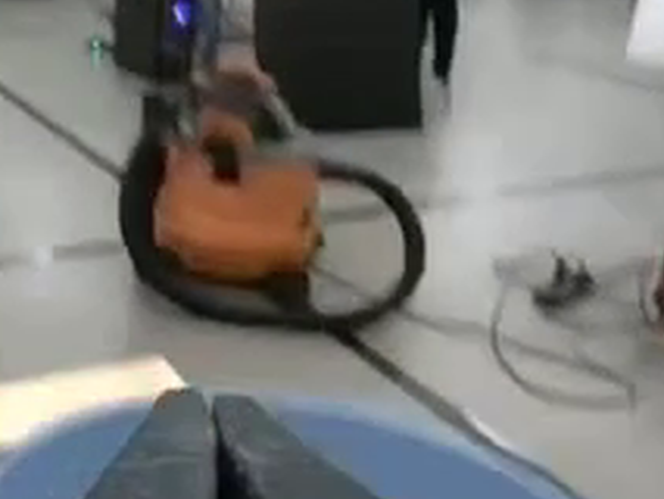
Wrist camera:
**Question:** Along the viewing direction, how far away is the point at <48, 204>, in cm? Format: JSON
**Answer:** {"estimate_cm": 372.5}

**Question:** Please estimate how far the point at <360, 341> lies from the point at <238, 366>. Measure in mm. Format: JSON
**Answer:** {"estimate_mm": 437}

